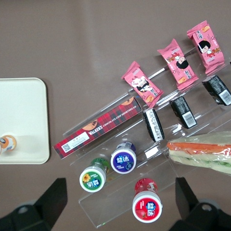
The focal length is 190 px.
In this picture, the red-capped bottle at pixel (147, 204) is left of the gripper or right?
Right
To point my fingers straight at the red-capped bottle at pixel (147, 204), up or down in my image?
Down
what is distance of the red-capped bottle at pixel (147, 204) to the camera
33.7 cm
